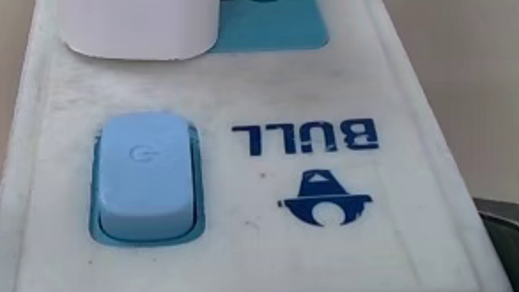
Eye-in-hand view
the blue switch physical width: 0.012 m
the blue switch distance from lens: 0.077 m
